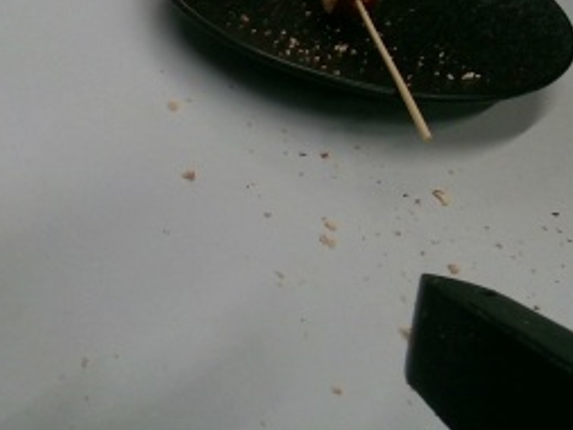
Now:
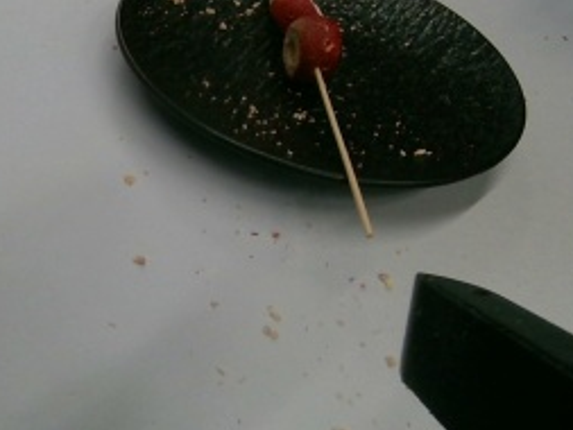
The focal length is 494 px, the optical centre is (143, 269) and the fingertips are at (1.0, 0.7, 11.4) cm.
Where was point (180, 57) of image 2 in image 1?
out of view
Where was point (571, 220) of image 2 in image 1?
out of view
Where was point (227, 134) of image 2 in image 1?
[272, 54]
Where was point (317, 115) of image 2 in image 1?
[358, 48]
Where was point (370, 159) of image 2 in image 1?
[418, 81]
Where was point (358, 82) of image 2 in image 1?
[397, 21]
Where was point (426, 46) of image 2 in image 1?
out of view
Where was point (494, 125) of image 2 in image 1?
[543, 52]
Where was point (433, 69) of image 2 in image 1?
[473, 8]
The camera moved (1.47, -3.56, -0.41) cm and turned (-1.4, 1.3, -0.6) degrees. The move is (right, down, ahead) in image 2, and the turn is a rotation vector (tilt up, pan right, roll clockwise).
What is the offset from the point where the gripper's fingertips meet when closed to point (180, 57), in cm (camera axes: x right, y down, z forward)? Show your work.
Same point in image 1: out of view, so can't triangulate
Estimated depth: about 24.3 cm
Right of the camera = (x - centre x) * depth / focal length = (180 - 143) * 24.3 / 494 = 1.8 cm
Down from the camera = (y - centre y) * depth / focal length = (57 - 269) * 24.3 / 494 = -10.4 cm
Offset = (right, down, depth) - fingertips = (1.8, -10.4, 24.3) - (1.0, 0.7, 11.4) = (0.8, -11.1, 12.9) cm
If I closed now, would that point be between the fingertips? no
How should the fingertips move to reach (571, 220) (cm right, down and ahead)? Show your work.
Same point in image 1: out of view, so can't triangulate
Estimated depth: about 22.6 cm
Right of the camera: about 19.9 cm
Down from the camera: about -2.3 cm
Offset = (right, down, depth) - fingertips = (19.9, -2.3, 22.6) - (1.0, 0.7, 11.4) = (18.9, -3.0, 11.2) cm
If I closed now, would that point be between the fingertips? no
